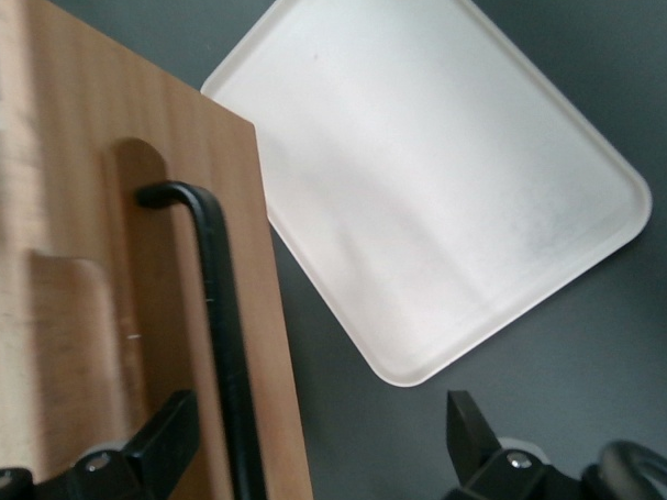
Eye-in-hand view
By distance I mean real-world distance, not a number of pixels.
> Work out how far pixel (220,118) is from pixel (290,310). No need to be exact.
10 inches
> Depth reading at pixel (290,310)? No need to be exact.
17 inches
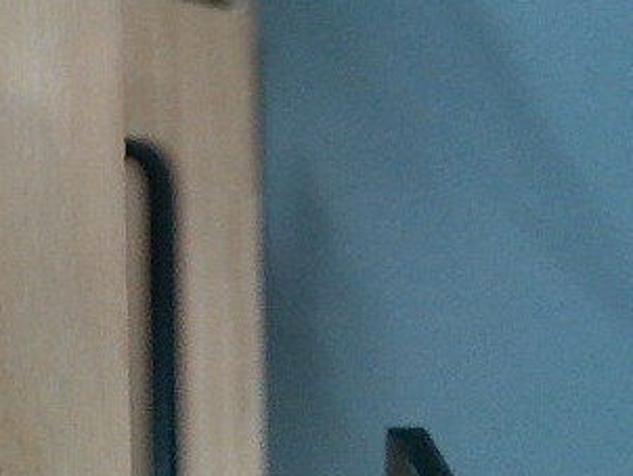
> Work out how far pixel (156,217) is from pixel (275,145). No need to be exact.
4 inches
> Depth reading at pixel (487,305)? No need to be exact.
14 inches
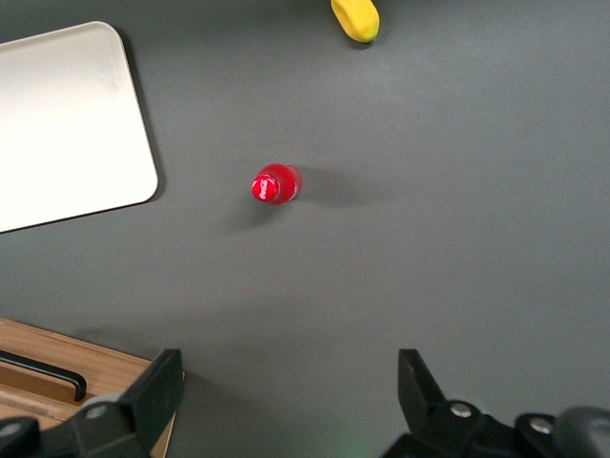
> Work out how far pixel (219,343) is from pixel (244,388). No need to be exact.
4 inches
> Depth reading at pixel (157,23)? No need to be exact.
21 inches
